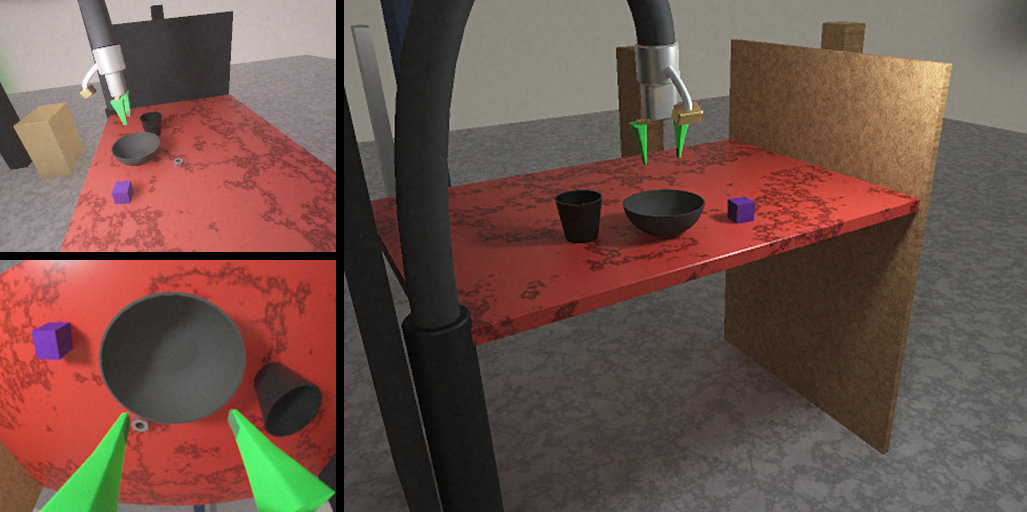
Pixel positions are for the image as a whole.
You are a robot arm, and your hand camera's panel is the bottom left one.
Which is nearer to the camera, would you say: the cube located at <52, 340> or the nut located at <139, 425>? cube
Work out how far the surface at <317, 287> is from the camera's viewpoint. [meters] 0.179
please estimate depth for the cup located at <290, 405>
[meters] 0.242
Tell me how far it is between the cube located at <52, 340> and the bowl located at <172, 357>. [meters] 0.156
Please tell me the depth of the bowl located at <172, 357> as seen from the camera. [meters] 0.246
